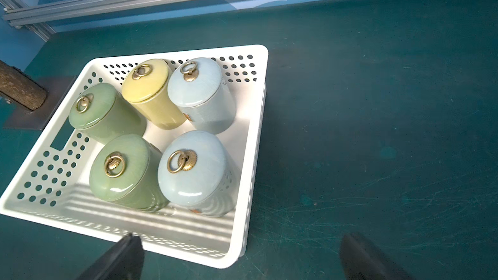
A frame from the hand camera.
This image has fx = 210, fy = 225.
[request] Suppose a haze effect is added that grows stronger toward the bottom of the picture; which of the blue canister at (197, 88) or the green canister at (123, 180) looks hazier?
[reply] The green canister.
[request] Which half of the picture would contain the part of the basket at (49, 197), left or right, after a flip that keeps the left and right edges where they are?
[reply] Left.
